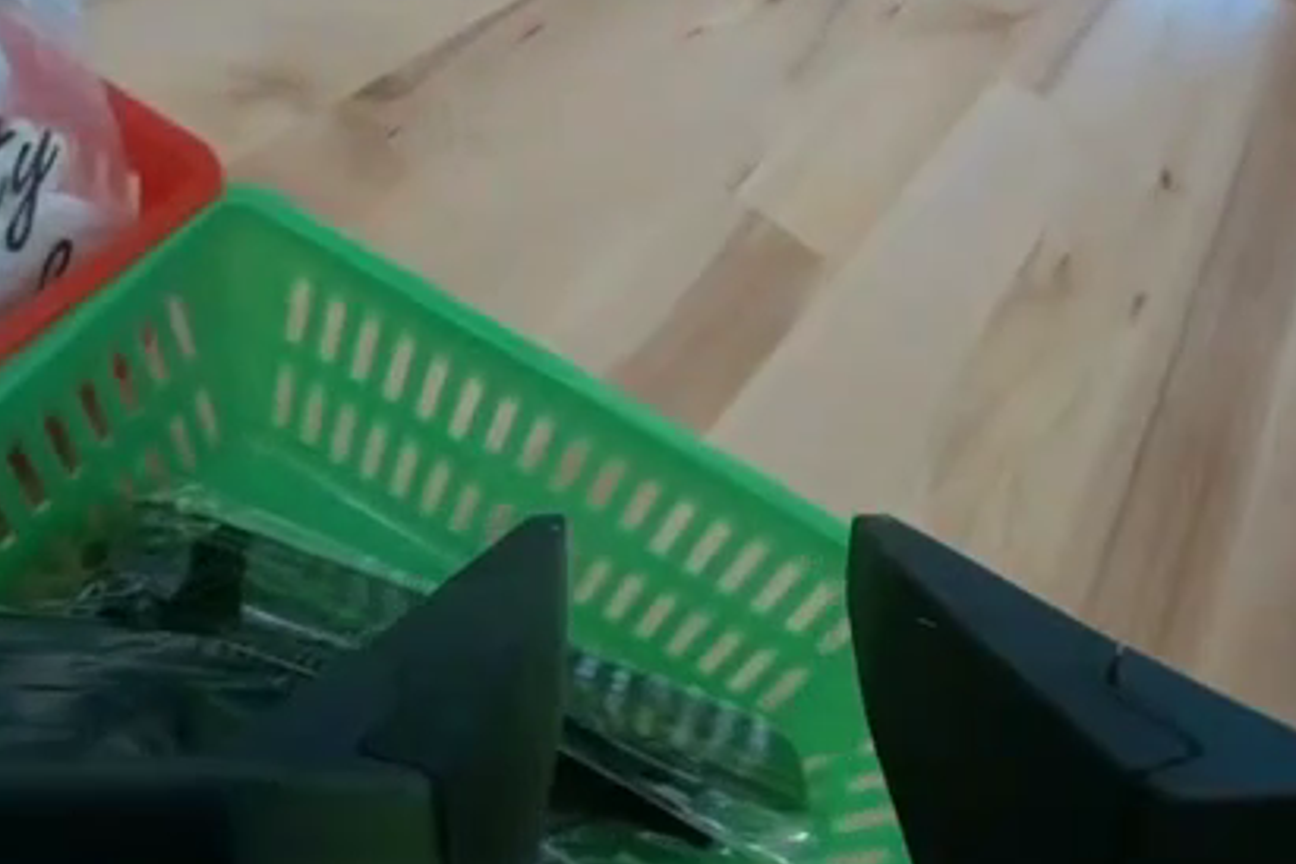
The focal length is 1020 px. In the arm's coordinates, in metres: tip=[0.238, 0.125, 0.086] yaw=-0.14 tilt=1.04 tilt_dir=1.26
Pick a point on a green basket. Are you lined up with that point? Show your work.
Green basket: at (269, 370)
Where the gripper would land if lowered straight down: (573, 763)
Error right in the picture ~ -0.061 m
Error up in the picture ~ 0.067 m
Picture right, in the arm's axes = (cos(yaw), sin(yaw)) = (cos(-0.14), sin(-0.14)) = (0.990, -0.140)
Picture up, in the arm's axes = (-sin(yaw), cos(yaw)) = (0.140, 0.990)
Move = error right * picture right + error up * picture up = -0.061 * (0.990, -0.140) + 0.067 * (0.140, 0.990) = (-0.051, 0.075) m
Target = tip + move = (0.238, 0.125) + (-0.051, 0.075) = (0.187, 0.200) m
Distance to move = sqrt((-0.051)**2 + 0.075**2) = 0.091 m
Lined up (within 0.02 m)? 0.091 >= 0.02, so no
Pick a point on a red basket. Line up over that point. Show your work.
Red basket: at (171, 159)
Where the gripper would land if lowered straight down: (573, 763)
Error right in the picture ~ -0.080 m
Error up in the picture ~ 0.084 m
Picture right, in the arm's axes = (cos(yaw), sin(yaw)) = (cos(-0.14), sin(-0.14)) = (0.990, -0.140)
Picture up, in the arm's axes = (-sin(yaw), cos(yaw)) = (0.140, 0.990)
Move = error right * picture right + error up * picture up = -0.080 * (0.990, -0.140) + 0.084 * (0.140, 0.990) = (-0.067, 0.094) m
Target = tip + move = (0.238, 0.125) + (-0.067, 0.094) = (0.171, 0.219) m
Distance to move = sqrt((-0.067)**2 + 0.094**2) = 0.115 m
Already lined up (within 0.02 m)? 0.115 >= 0.02, so no
